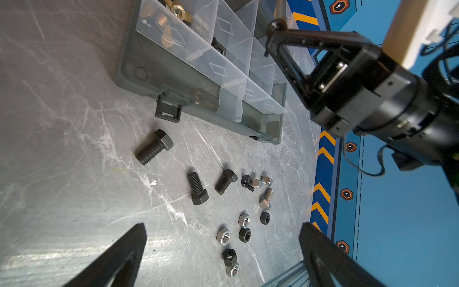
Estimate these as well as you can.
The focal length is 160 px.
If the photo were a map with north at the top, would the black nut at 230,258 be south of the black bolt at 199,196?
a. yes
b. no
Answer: a.
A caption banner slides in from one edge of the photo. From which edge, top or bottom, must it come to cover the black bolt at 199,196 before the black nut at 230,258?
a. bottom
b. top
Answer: b.
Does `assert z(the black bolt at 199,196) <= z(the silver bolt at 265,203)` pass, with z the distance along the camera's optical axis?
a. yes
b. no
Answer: a.
